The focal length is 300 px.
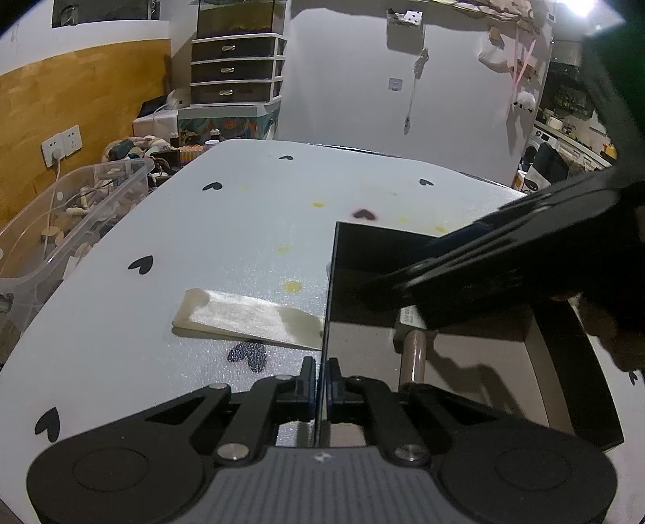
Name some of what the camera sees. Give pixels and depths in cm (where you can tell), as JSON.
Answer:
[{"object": "flat beige packet", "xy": [246, 317], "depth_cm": 22.3}, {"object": "white heart-patterned table", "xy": [225, 225], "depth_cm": 32.4}, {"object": "tan cylinder", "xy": [413, 356], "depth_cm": 20.1}, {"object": "black open box", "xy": [580, 374]}]

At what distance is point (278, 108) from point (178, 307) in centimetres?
115.8

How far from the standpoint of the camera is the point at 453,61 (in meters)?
0.863

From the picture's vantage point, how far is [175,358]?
0.198 meters

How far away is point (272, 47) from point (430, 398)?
1.142m

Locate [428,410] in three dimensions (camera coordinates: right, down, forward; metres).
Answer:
(0.030, 0.033, 0.076)

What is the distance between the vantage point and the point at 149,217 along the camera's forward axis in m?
0.331

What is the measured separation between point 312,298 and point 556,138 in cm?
305.4

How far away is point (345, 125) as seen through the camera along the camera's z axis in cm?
114.2

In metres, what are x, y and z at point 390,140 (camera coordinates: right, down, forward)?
(0.299, -0.663, 1.162)

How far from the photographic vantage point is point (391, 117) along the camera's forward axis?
1091 millimetres

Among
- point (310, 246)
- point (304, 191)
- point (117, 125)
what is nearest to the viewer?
point (310, 246)

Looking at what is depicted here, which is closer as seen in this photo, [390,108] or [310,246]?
[310,246]

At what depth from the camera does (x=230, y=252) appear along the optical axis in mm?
290

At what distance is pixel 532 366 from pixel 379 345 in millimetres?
147

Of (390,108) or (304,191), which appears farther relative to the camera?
(390,108)

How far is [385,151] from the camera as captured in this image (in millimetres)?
1196

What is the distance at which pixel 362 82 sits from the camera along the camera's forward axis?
1.008 m
